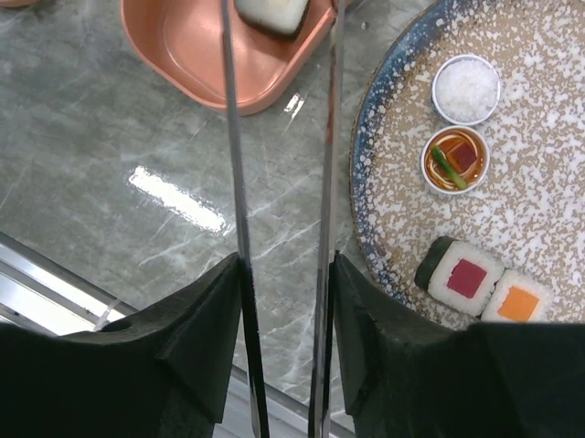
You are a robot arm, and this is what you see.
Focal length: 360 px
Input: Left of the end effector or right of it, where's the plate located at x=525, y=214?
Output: right
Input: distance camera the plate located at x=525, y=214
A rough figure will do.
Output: ~25 cm
